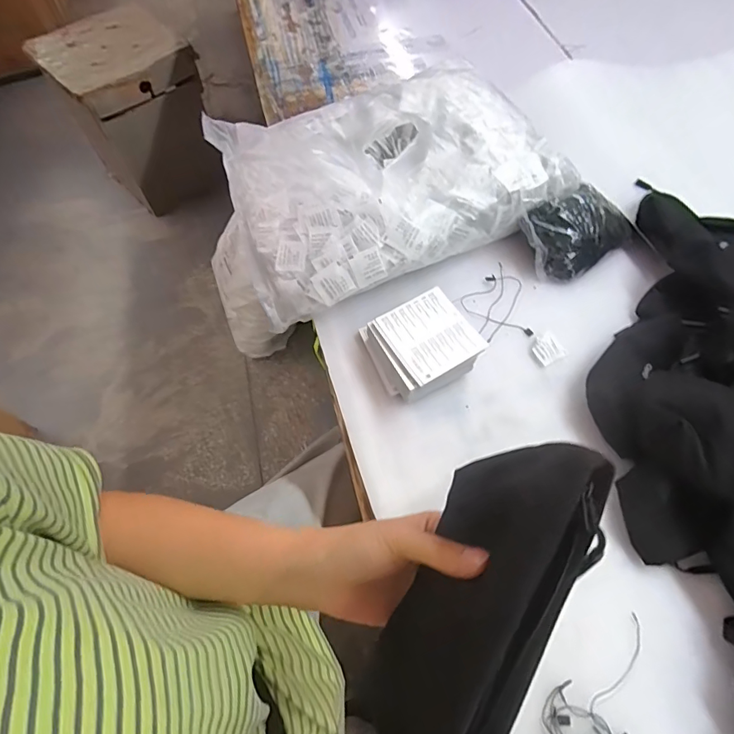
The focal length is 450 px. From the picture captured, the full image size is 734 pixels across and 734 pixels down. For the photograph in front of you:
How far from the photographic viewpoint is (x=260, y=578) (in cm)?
30.4

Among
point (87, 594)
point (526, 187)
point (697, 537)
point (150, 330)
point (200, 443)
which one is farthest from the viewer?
point (150, 330)

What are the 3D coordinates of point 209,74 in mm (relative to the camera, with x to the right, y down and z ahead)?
(-771, -1429, 2187)

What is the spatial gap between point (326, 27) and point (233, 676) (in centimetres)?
113.7

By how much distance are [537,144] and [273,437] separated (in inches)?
39.14

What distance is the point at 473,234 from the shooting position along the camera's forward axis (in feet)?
1.924

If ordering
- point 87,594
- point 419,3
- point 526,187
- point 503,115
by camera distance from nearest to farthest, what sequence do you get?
point 87,594 → point 526,187 → point 503,115 → point 419,3

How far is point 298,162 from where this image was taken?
0.598 m

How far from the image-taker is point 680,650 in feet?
1.334

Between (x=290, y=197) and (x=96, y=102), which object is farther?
(x=96, y=102)

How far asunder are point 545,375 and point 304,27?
36.00 inches

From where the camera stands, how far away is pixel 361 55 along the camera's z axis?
890 mm

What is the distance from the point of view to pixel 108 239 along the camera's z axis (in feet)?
5.987

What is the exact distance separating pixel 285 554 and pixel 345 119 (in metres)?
0.605

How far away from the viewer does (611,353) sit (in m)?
0.526

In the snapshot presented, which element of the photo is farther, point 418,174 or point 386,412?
point 418,174

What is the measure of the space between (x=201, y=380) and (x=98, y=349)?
378 millimetres

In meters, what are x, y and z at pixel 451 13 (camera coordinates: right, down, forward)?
(0.186, -0.781, 0.989)

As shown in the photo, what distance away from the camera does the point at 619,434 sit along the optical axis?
476 mm

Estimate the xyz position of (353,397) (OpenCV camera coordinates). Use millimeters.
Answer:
(-16, 37, 537)

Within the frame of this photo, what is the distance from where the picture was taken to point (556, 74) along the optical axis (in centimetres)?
79.7

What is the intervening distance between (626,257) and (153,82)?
1538 millimetres

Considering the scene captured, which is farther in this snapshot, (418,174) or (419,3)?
(419,3)
